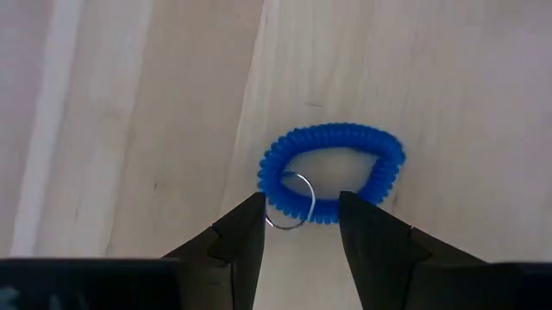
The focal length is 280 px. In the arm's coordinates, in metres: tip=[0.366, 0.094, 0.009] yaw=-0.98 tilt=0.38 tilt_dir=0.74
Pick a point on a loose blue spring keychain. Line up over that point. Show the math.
Loose blue spring keychain: at (332, 173)
Going straight down, the gripper lands at: (304, 205)
Error right in the image: about 0.013 m
Error up in the image: about 0.013 m
Image right, in the arm's axes = (cos(yaw), sin(yaw)) = (cos(-0.98), sin(-0.98)) = (0.557, -0.830)
Image up, in the arm's axes = (-sin(yaw), cos(yaw)) = (0.830, 0.557)
Move = error right * image right + error up * image up = 0.013 * (0.557, -0.830) + 0.013 * (0.830, 0.557) = (0.018, -0.004) m
New position = tip + move = (0.366, 0.094) + (0.018, -0.004) = (0.384, 0.090) m
Distance to move = sqrt(0.018^2 + (-0.004)^2) = 0.018 m
Already lined up (within 0.02 m)? 0.018 < 0.02, so yes
